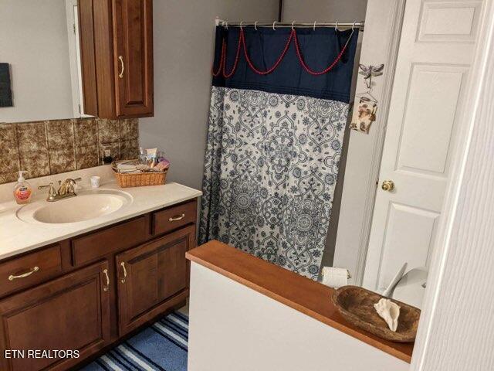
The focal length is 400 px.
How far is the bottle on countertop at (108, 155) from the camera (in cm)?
241.8
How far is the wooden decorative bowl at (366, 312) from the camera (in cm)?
89.3
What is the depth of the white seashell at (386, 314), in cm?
88.6
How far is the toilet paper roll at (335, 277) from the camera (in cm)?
112.9
